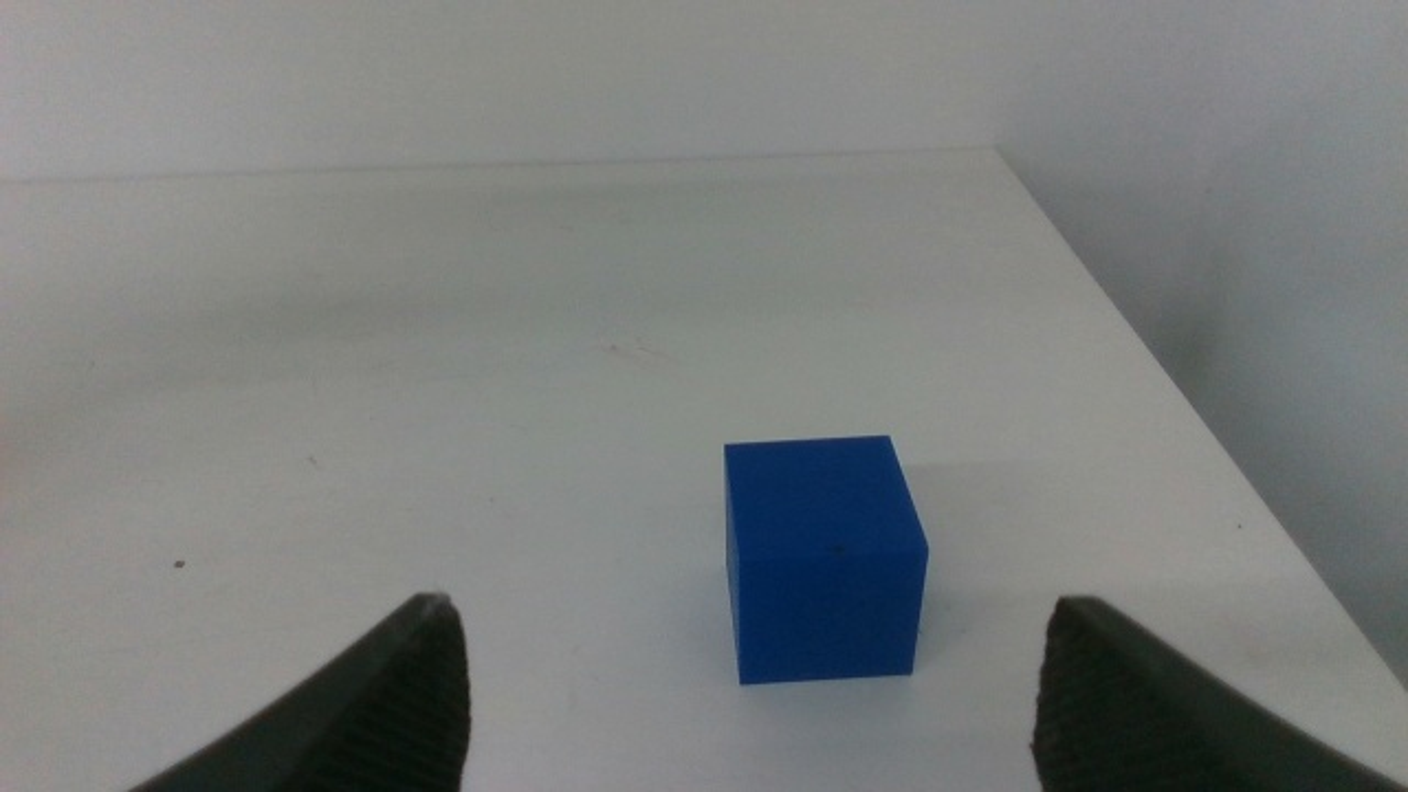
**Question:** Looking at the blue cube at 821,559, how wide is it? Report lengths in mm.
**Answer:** About 52 millimeters.

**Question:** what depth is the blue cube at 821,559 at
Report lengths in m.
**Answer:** About 0.261 meters from the camera.

